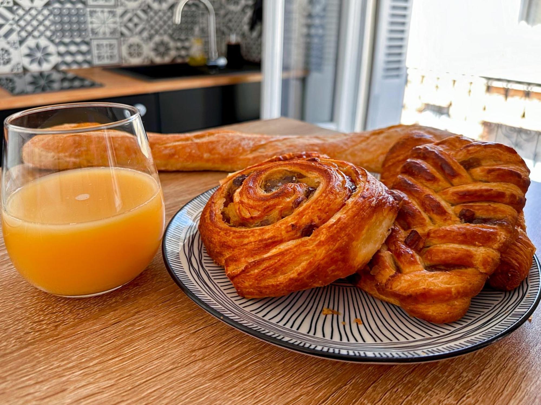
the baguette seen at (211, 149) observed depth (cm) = 73
